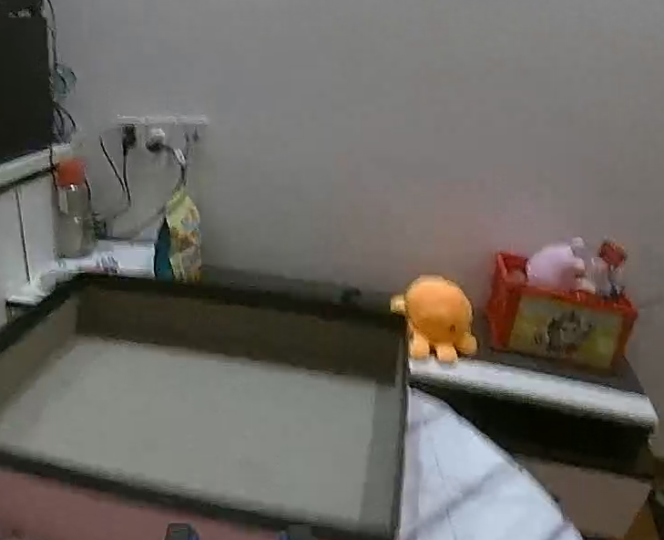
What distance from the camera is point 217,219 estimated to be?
4.621ft

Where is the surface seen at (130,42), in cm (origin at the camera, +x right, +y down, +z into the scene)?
(-46.8, -59.6, 127.4)

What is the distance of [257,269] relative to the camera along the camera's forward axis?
143.9 centimetres

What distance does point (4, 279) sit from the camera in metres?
1.115

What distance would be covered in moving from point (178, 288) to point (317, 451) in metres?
0.180

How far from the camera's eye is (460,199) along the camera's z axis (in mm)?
1312

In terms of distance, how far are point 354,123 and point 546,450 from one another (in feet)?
2.686

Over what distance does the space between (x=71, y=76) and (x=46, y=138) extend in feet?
0.621

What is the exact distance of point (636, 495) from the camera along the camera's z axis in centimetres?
104.2

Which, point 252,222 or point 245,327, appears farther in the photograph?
point 252,222

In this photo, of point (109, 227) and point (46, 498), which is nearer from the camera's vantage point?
point (46, 498)

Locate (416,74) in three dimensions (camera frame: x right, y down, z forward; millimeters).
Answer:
(203, -452, 1229)

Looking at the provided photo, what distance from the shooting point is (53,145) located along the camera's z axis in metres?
1.314

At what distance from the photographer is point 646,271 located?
1287mm

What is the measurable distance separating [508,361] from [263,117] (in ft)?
2.546

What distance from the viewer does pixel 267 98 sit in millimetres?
1290

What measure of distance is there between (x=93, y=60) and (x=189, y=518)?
1.374 meters

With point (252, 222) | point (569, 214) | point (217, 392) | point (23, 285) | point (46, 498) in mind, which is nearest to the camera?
point (46, 498)

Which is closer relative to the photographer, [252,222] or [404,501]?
[404,501]

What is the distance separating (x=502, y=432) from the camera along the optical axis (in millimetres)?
1063

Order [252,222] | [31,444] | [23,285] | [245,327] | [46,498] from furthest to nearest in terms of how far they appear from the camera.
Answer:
[252,222], [23,285], [245,327], [31,444], [46,498]

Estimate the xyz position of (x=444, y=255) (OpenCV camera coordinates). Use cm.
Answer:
(27.5, -4.1, 135.9)

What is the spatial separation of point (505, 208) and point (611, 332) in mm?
376
